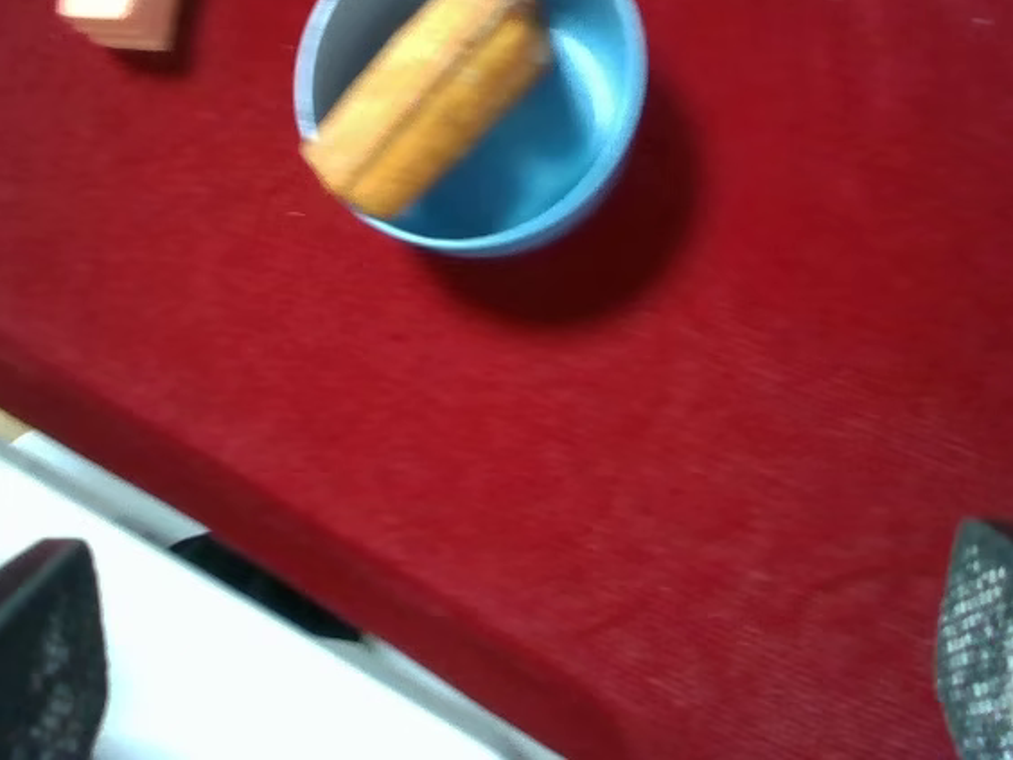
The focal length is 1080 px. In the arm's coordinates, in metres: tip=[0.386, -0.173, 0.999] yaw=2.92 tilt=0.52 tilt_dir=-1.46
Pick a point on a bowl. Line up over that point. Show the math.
Bowl: at (539, 171)
Where the gripper would land: (626, 494)
Gap right in the image ≈ -0.030 m
Gap up in the image ≈ 0.120 m
Image right, in the arm's axes = (cos(yaw), sin(yaw)) = (cos(2.92), sin(2.92)) = (-0.976, 0.220)
Image up, in the arm's axes = (-sin(yaw), cos(yaw)) = (-0.220, -0.976)
Move = gap right × image right + gap up × image up = -0.030 × (-0.976, 0.220) + 0.120 × (-0.220, -0.976) = (0.003, -0.124) m
Goal = tip + move = (0.386, -0.173) + (0.003, -0.124) = (0.389, -0.297) m
Length of the move = √(0.003² + (-0.124)²) = 0.124 m
Lined up already (within 0.02 m)? 0.124 ≥ 0.02, so no
